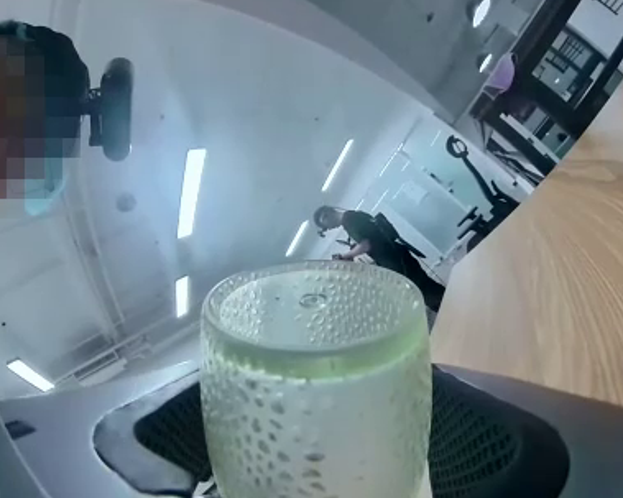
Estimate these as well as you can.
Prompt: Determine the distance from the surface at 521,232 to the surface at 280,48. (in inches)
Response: 134.2 inches

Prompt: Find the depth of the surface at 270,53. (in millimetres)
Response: 2565 millimetres

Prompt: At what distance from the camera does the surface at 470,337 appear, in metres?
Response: 0.279 metres

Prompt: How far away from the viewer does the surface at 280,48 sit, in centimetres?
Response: 258.1 centimetres

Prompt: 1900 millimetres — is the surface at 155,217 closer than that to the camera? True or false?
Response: false

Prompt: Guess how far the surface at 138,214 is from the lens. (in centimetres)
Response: 298.0 centimetres

